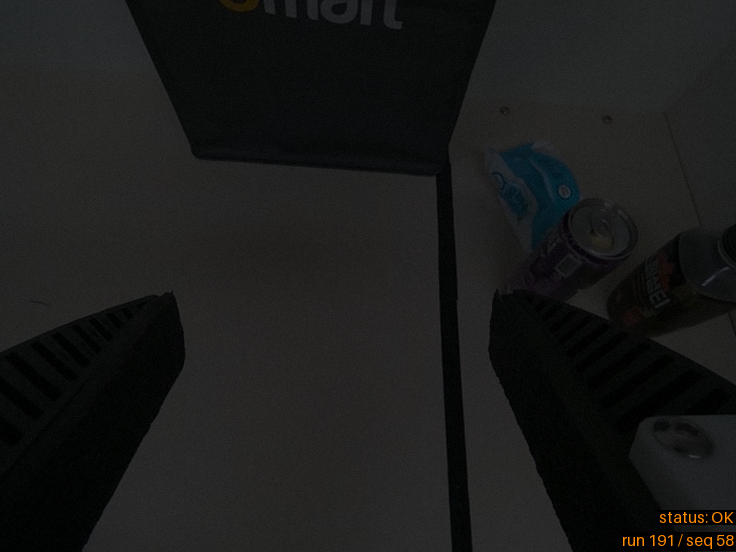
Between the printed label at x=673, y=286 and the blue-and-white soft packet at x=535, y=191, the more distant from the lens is the blue-and-white soft packet.
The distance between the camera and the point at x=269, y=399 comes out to 41.3 centimetres.
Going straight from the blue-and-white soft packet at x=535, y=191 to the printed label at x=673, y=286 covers 15.9 centimetres.
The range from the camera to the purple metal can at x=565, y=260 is 35.2 centimetres.
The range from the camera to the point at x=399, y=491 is 38.9 centimetres.
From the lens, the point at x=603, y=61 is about 54.1 centimetres away.
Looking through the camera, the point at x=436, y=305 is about 46.4 centimetres away.
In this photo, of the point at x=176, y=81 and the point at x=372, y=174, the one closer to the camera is the point at x=176, y=81.
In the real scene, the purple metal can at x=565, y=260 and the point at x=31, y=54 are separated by 65.1 centimetres, point to point.
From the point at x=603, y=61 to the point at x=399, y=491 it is 53.7 centimetres.
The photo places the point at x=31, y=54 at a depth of 54.6 centimetres.
